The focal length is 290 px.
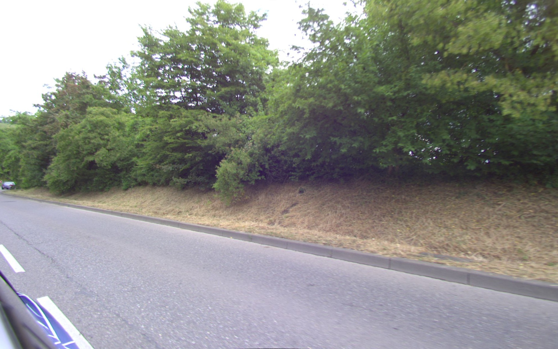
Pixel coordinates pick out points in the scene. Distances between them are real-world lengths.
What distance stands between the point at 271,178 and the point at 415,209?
5.46m

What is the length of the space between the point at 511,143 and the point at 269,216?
230 inches

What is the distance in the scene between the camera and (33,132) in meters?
27.1

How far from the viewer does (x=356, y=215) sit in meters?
7.10

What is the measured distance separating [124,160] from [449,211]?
55.4 feet

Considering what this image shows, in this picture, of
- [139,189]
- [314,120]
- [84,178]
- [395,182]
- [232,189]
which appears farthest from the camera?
[84,178]

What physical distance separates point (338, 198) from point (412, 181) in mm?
1938

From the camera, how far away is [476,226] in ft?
18.0

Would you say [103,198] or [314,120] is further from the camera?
[103,198]

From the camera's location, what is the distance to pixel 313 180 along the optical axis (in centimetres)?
964

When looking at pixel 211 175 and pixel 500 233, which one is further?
pixel 211 175

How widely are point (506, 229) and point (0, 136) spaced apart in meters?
51.9

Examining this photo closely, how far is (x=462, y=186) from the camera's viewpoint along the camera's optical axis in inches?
263

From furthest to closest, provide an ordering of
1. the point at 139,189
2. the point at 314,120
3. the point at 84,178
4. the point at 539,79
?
the point at 84,178, the point at 139,189, the point at 314,120, the point at 539,79

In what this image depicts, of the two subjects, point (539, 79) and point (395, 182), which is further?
point (395, 182)

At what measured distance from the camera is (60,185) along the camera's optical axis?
22557mm

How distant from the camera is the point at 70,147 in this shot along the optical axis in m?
17.8

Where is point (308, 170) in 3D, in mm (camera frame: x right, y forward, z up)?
(1170, 9934, 107)

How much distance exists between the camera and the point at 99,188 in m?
19.1

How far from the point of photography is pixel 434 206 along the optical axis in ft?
21.0

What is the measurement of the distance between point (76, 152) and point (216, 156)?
37.7ft

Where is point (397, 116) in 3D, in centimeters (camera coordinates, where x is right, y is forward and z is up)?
(253, 597, 114)

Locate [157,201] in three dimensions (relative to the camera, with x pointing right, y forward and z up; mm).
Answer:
(-5490, 13567, -1257)
